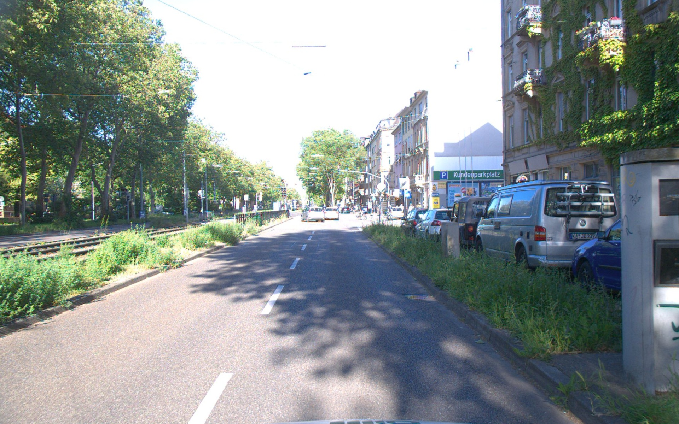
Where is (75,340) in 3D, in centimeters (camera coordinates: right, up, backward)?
(-309, -145, -656)

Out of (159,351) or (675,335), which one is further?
(159,351)

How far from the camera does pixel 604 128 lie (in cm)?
2492

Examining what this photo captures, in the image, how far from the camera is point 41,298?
7676mm

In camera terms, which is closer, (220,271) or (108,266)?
(108,266)

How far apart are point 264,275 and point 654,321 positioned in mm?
9672

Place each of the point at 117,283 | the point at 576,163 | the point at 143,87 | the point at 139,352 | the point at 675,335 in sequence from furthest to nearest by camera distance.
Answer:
the point at 143,87 → the point at 576,163 → the point at 117,283 → the point at 139,352 → the point at 675,335

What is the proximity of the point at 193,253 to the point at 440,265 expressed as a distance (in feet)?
27.2

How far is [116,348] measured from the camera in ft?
20.1

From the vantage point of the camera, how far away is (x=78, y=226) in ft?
152

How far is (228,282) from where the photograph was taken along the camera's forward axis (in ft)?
38.2

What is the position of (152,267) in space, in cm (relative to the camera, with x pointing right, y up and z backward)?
(-423, -123, -1253)

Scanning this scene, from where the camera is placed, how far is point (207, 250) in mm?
18338

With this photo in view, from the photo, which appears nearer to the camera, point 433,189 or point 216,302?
point 216,302

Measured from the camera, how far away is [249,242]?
24275 millimetres

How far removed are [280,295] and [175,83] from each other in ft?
132

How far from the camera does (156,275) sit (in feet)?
40.5

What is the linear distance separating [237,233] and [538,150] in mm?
18388

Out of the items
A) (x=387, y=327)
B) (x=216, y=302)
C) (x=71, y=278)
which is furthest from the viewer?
(x=216, y=302)

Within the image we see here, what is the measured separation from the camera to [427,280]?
1182cm

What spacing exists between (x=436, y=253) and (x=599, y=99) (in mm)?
16319

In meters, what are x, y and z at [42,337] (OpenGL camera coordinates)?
(-3.54, -1.44, -6.67)

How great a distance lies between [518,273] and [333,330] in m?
3.45
